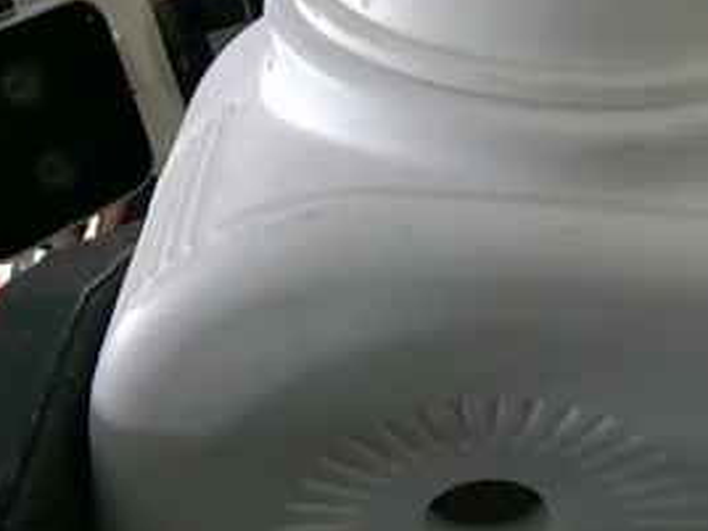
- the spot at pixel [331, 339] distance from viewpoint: 0.062 m
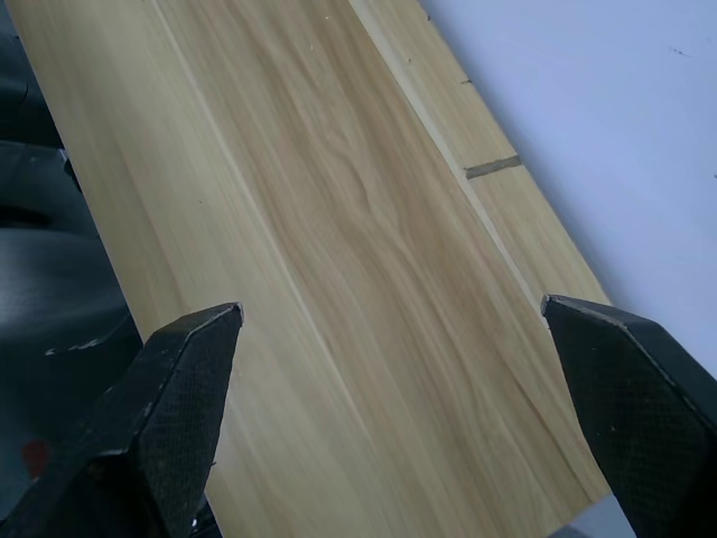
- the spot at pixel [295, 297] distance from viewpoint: 0.308 m
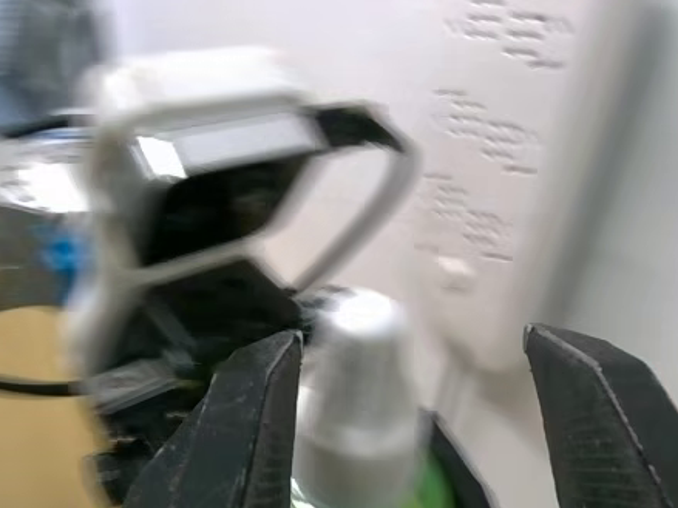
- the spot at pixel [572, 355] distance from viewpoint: 0.083 m
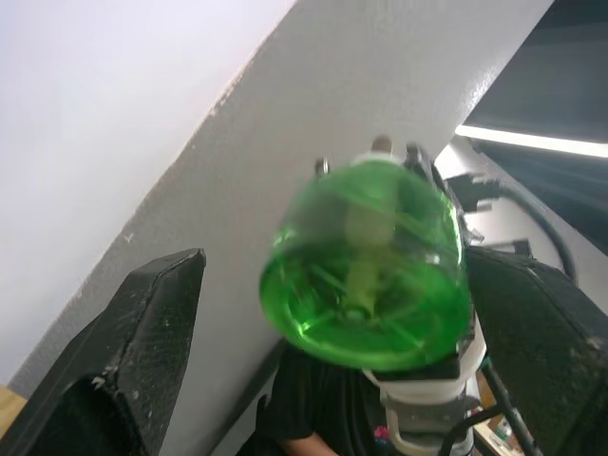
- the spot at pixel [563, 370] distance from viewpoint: 0.064 m
